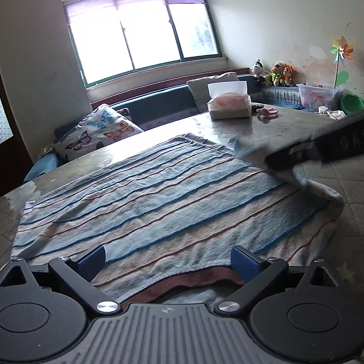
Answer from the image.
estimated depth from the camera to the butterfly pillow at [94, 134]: 1.49 m
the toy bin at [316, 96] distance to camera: 1.50 m
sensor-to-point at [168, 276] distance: 0.17 m
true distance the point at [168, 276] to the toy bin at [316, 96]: 2.03 m
